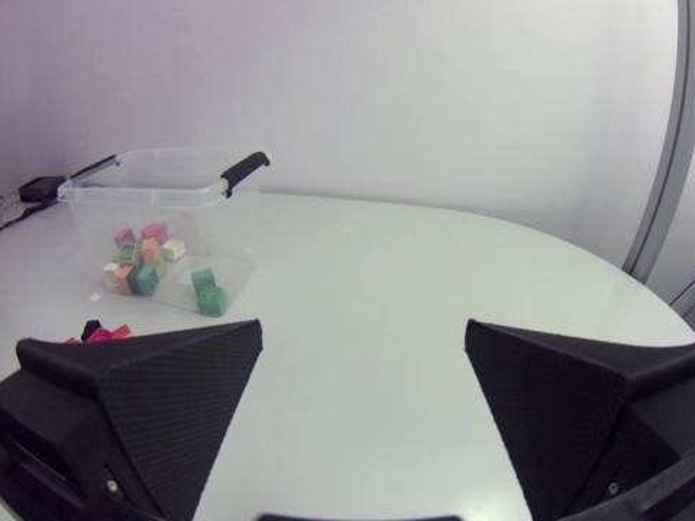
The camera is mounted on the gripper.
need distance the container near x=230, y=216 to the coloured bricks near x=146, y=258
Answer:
Just about 12.5 cm.
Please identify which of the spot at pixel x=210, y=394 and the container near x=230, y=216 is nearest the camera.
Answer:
The closer one is the spot at pixel x=210, y=394.
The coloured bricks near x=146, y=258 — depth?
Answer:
It's 35.9 cm away.
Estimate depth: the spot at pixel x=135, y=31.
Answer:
I'd estimate 58.0 cm.
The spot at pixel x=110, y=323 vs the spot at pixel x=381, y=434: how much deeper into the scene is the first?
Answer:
9.0 cm farther.
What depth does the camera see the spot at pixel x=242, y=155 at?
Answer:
That's 43.9 cm.
